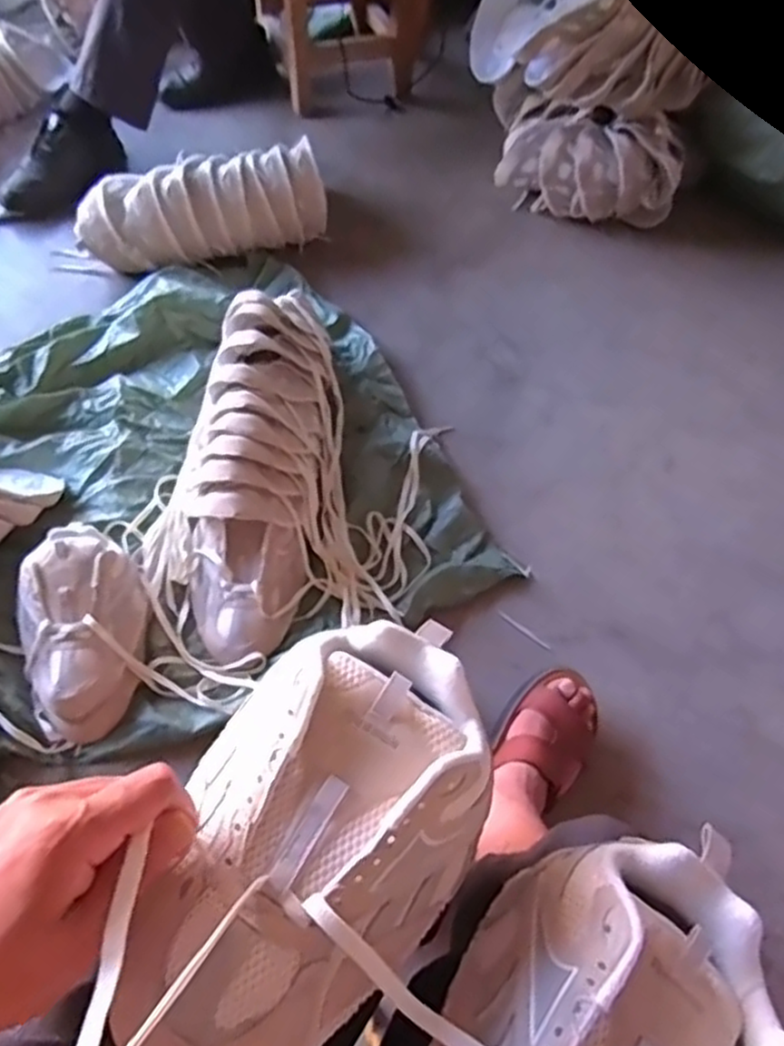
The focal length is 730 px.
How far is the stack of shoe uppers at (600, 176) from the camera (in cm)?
137.0
